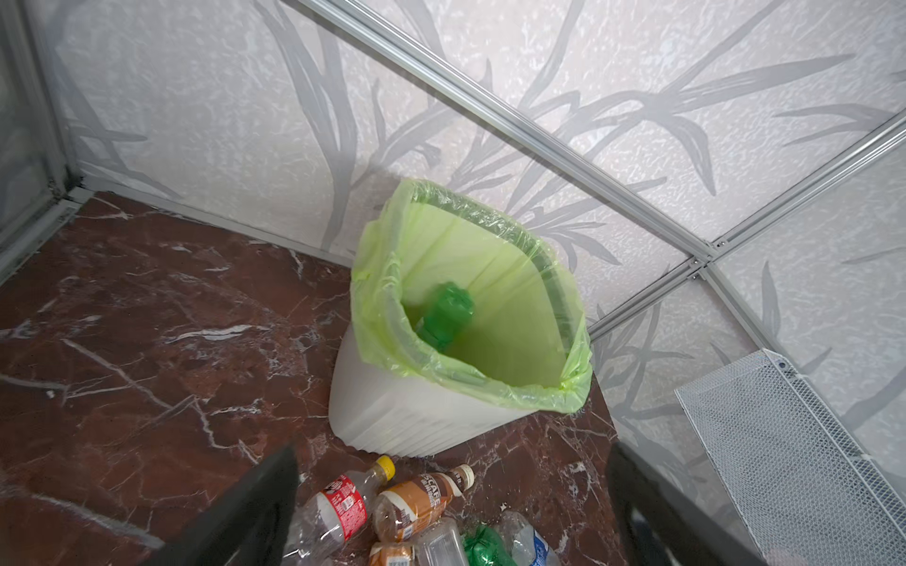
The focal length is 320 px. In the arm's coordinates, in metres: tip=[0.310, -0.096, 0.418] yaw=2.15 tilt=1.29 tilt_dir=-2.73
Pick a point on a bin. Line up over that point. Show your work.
Bin: pixel (413, 399)
Spot straight below the gripper: below the picture
Offset right in the picture ≈ 0.067 m
Offset up in the picture ≈ 0.110 m
Picture right, in the arm's axes = (cos(yaw), sin(yaw)) = (cos(2.15), sin(2.15)) = (-0.547, 0.837)
Picture up, in the arm's axes = (-sin(yaw), cos(yaw)) = (-0.837, -0.547)
Move = offset right × picture right + offset up × picture up = 0.067 × (-0.547, 0.837) + 0.110 × (-0.837, -0.547) = (-0.129, -0.004) m
Goal = tip + move = (0.310, -0.096) + (-0.129, -0.004) = (0.181, -0.100) m
Length of the move = √((-0.129)² + (-0.004)²) = 0.129 m
Already lined up (within 0.02 m)? 0.129 ≥ 0.02, so no
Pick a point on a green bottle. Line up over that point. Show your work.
Green bottle: pixel (451, 309)
Spot straight below the gripper: below the picture
Offset right in the picture ≈ 0.135 m
Offset up in the picture ≈ 0.275 m
Picture right, in the arm's axes = (cos(yaw), sin(yaw)) = (cos(2.15), sin(2.15)) = (-0.547, 0.837)
Picture up, in the arm's axes = (-sin(yaw), cos(yaw)) = (-0.837, -0.547)
Move = offset right × picture right + offset up × picture up = 0.135 × (-0.547, 0.837) + 0.275 × (-0.837, -0.547) = (-0.304, -0.037) m
Goal = tip + move = (0.310, -0.096) + (-0.304, -0.037) = (0.006, -0.133) m
Length of the move = √((-0.304)² + (-0.037)²) = 0.306 m
Already lined up (within 0.02 m)? 0.306 ≥ 0.02, so no
